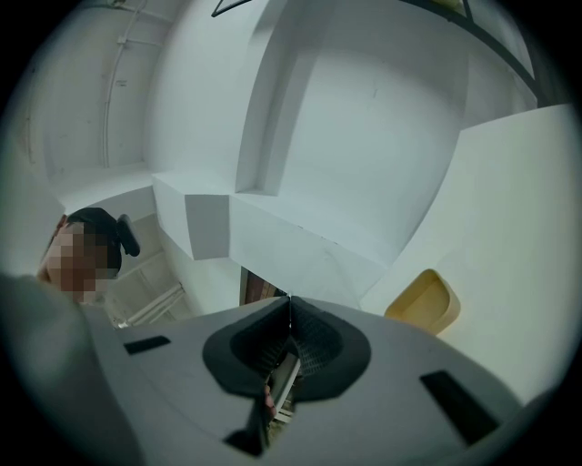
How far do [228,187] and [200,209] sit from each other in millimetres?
169

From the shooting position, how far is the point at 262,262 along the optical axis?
26.27 inches

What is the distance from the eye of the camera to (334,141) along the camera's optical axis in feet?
1.60

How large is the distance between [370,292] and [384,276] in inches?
3.51

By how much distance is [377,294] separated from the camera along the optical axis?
15.94 inches

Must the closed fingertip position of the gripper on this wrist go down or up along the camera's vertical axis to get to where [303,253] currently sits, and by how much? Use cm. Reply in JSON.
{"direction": "down", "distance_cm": 3.7}

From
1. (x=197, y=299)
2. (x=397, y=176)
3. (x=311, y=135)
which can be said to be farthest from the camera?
(x=197, y=299)

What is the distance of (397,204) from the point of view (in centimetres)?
47.1

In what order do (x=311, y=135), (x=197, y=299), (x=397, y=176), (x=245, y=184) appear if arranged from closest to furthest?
(x=397, y=176) < (x=311, y=135) < (x=245, y=184) < (x=197, y=299)

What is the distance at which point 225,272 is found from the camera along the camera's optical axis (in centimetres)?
99.8

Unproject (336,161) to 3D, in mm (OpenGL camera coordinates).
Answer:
(188, 287, -517)

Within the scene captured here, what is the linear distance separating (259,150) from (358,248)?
0.64 metres

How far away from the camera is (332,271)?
520mm

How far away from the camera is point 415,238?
13.04 inches

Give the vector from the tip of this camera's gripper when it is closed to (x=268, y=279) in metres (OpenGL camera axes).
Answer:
(-0.110, -0.208, -0.597)

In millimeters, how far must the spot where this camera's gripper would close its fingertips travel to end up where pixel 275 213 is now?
450

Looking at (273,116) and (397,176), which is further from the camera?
(273,116)

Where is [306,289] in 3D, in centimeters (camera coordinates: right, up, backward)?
(7.7, -27.9, -61.5)

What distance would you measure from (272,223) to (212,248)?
1.366 feet

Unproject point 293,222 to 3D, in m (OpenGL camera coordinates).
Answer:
(0.010, 0.031, -0.510)

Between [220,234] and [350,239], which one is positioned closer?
[350,239]

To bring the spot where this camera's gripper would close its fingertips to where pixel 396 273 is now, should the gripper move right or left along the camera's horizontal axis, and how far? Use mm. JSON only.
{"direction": "right", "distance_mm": 340}

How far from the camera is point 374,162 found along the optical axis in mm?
456

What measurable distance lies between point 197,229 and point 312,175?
0.61 m

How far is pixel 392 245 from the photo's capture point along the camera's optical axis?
1.750 feet

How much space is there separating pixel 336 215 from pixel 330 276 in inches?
10.59

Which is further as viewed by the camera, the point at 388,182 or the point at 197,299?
the point at 197,299
